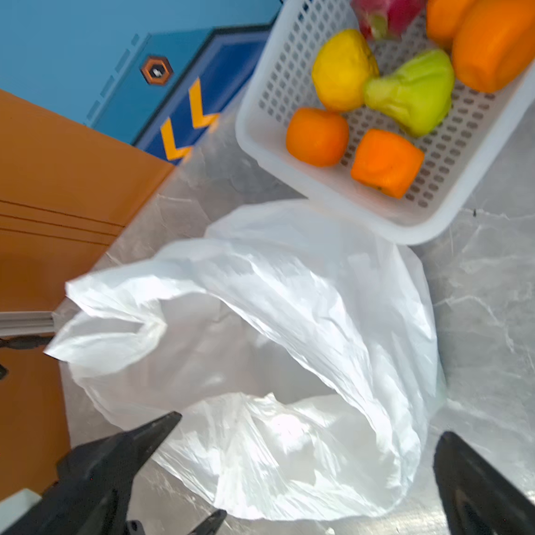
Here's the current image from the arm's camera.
If the gripper wants to line up with the dragon fruit near (376, 20), which way should it move laterally?
[A] right
[B] left

[A] right

Is the gap between the gripper fingertips and the yellow fruit near (345, 66) at most 15 cm, measured in a straight line?
[A] Yes
[B] No

[B] No

If the gripper has to reach the dragon fruit near (376, 20), which way should it move vertically in the image, up or down?
[A] up
[B] down

[A] up

